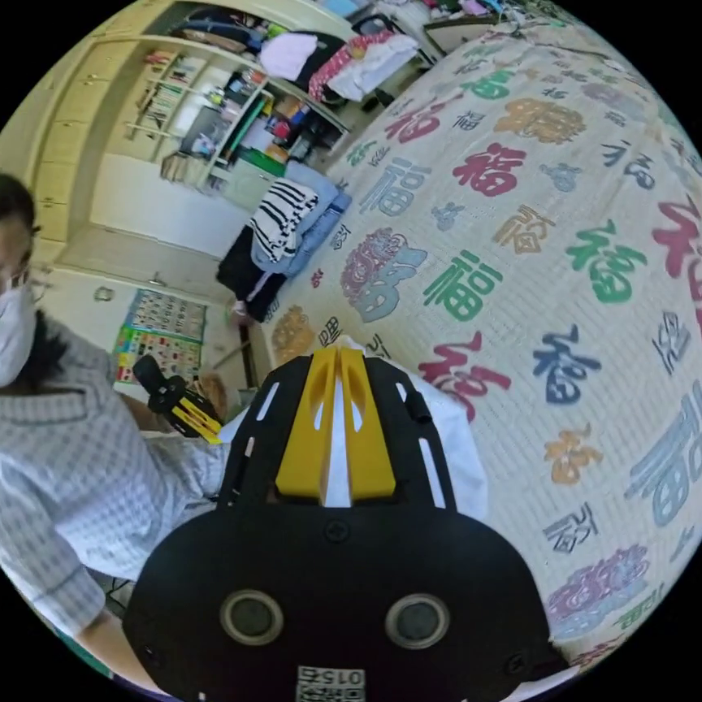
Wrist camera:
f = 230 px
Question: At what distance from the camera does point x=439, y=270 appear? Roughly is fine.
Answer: 30 cm.

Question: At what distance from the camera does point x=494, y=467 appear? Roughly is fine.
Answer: 21 cm.

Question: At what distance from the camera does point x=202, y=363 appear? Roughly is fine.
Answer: 149 cm.

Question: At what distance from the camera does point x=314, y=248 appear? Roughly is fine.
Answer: 53 cm.

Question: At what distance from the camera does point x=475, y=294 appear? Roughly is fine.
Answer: 26 cm.

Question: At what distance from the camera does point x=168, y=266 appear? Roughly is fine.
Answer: 178 cm.

